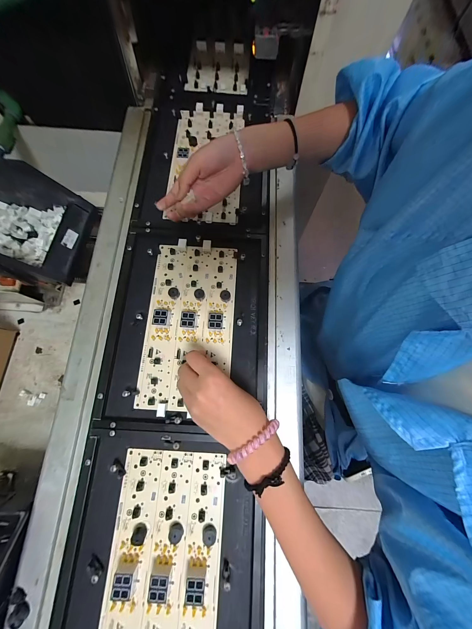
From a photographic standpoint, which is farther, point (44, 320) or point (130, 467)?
point (44, 320)

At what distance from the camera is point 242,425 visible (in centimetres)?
24.3

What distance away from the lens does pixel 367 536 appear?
0.907 meters

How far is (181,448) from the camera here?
30.3cm

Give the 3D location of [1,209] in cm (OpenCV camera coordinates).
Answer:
(-42.6, -19.1, 41.2)

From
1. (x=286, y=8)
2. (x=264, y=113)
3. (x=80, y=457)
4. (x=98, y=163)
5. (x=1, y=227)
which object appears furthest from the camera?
(x=98, y=163)

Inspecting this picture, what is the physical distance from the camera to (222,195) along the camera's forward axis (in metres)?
0.333

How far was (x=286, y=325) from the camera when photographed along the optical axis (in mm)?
339

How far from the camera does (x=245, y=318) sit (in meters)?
0.353

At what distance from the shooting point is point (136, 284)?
365 millimetres

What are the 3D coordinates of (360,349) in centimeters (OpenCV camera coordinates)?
(16.1, 4.6, 29.1)

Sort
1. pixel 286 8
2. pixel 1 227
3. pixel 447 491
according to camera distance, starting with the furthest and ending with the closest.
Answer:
pixel 1 227 → pixel 286 8 → pixel 447 491

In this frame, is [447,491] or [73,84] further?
[73,84]

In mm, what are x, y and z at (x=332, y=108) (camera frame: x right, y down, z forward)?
(138, -296, 325)

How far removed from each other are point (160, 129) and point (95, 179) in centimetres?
31.7

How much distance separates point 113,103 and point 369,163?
52.1 centimetres

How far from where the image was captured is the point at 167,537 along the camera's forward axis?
277 millimetres

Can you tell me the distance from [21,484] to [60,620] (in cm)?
21.2

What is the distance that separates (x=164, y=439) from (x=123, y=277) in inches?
9.99

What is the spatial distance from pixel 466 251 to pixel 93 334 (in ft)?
1.378

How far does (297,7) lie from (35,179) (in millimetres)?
500

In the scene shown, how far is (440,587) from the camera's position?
177mm

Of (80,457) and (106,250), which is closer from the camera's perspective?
(80,457)
